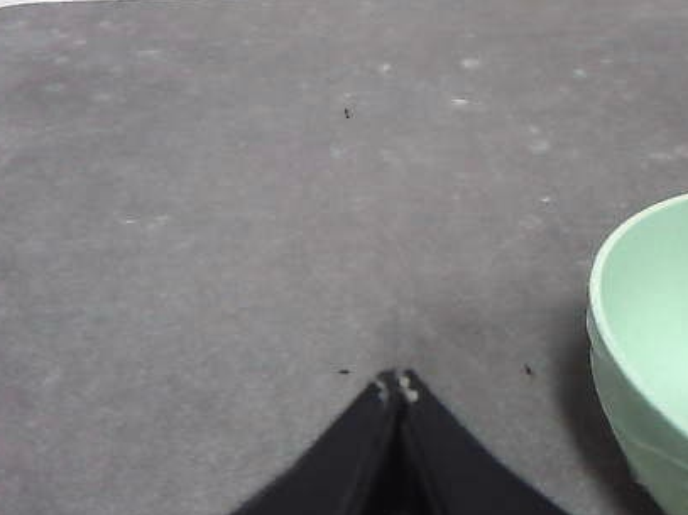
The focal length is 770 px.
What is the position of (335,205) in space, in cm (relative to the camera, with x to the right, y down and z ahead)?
(-0.4, -2.8, 41.2)

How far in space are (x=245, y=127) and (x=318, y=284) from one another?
0.597 ft

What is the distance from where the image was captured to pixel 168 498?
26.2cm

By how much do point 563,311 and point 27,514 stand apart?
218 mm

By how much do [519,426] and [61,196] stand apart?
285 mm

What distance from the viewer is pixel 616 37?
1.981 feet

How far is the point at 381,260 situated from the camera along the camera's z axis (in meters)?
0.368

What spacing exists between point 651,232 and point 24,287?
0.275m

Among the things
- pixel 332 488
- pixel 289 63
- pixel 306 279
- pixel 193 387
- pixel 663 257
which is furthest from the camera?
pixel 289 63

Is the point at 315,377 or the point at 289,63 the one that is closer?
the point at 315,377

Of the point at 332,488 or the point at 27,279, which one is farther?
the point at 27,279

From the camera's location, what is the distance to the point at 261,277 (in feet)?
1.187

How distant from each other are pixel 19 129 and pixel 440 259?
30.4cm

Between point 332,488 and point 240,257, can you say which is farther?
point 240,257

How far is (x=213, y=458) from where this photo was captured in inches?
10.81

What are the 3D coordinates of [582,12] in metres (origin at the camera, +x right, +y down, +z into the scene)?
(0.210, -0.216, 0.661)

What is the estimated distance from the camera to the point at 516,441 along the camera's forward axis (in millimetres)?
272

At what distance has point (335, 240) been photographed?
384mm

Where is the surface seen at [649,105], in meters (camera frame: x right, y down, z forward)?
(0.202, -0.101, 0.494)

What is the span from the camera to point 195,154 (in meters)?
0.470

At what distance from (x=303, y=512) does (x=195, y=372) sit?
0.765 ft

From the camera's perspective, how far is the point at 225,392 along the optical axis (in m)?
0.302

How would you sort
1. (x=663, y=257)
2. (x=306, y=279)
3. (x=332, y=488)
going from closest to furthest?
(x=332, y=488), (x=663, y=257), (x=306, y=279)
